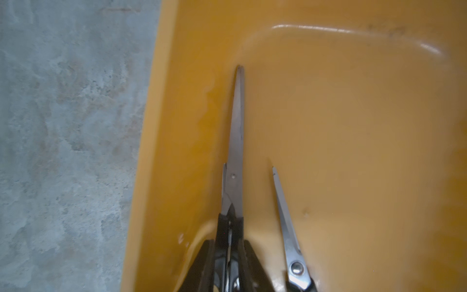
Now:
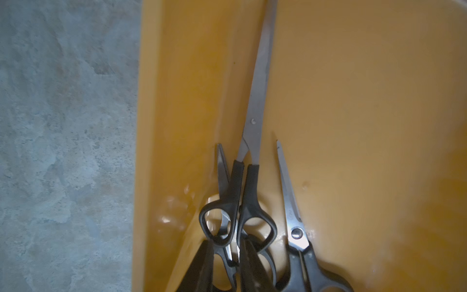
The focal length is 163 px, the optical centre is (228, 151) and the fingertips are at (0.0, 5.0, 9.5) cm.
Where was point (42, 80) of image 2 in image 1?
[27, 153]
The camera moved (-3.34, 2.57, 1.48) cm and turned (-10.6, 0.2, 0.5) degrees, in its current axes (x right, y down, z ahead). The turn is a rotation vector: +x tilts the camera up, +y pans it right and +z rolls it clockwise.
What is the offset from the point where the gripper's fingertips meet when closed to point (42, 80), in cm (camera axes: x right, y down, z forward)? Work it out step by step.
In image 1: (27, 153)
Lens distortion: small, but non-square pixels can throw off triangulation
Estimated depth ≈ 11.6 cm
Right of the camera ≈ -13.2 cm
Down from the camera ≈ -4.8 cm
From the fingertips = (right, down, depth) − fingertips = (-13.2, -4.8, 11.6) − (0.0, 5.0, 9.5) = (-13.2, -9.8, 2.1) cm
Between the fingers? no
